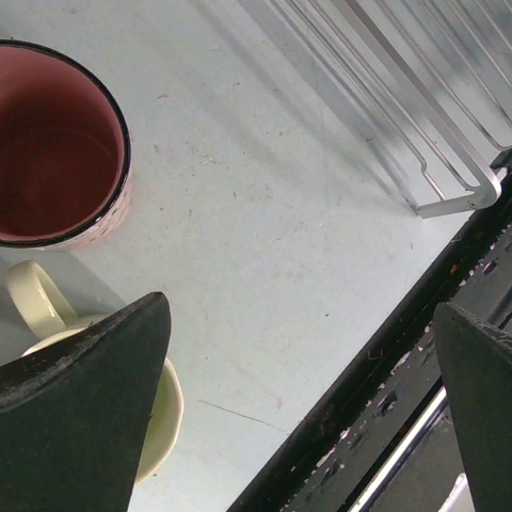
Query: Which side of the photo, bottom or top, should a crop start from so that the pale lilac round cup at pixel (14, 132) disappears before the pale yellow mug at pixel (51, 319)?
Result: top
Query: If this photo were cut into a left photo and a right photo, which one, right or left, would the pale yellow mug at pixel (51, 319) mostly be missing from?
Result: right
